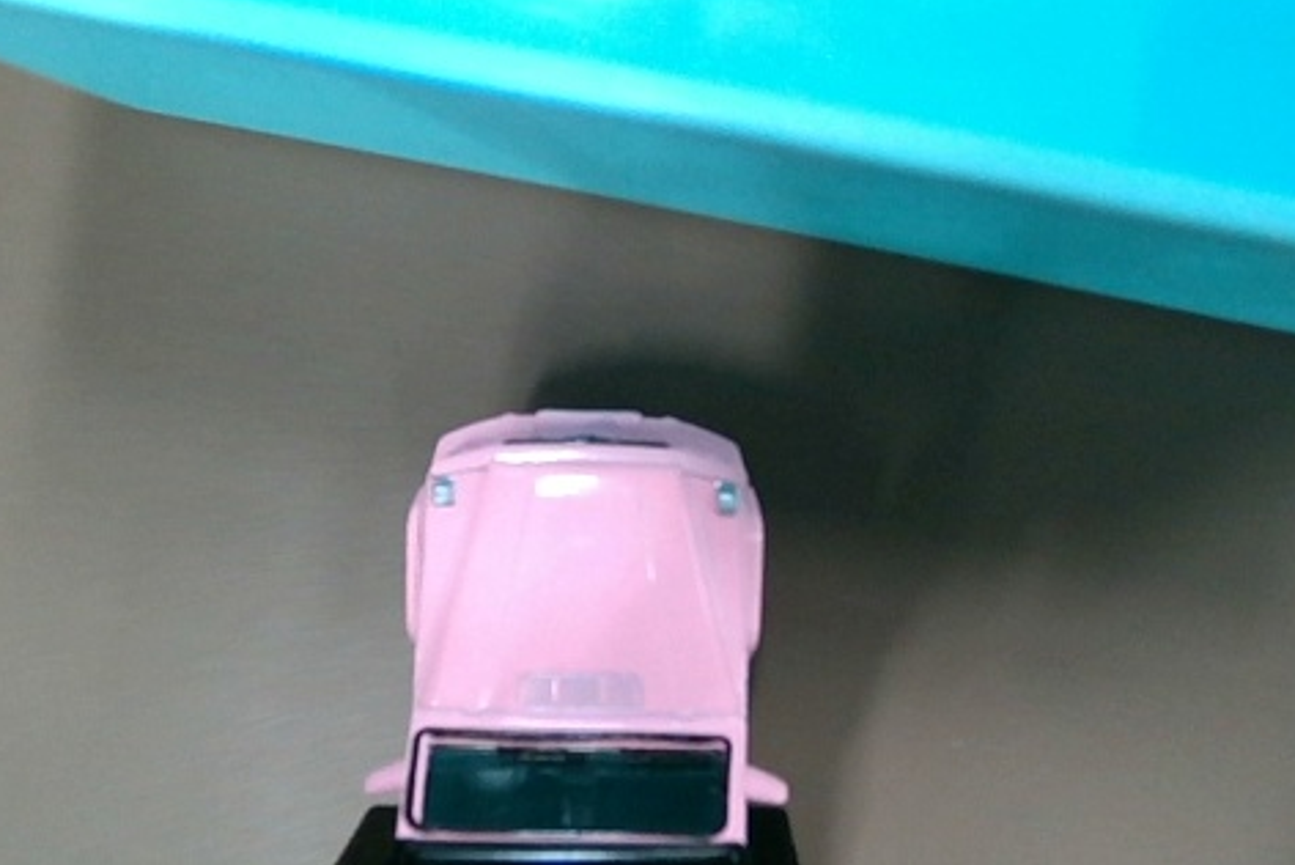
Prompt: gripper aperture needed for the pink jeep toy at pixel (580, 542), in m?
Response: roughly 0.048 m

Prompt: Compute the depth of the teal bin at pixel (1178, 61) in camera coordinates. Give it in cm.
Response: It's 18.5 cm away.

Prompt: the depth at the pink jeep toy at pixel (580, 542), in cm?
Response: 14.5 cm from the camera.

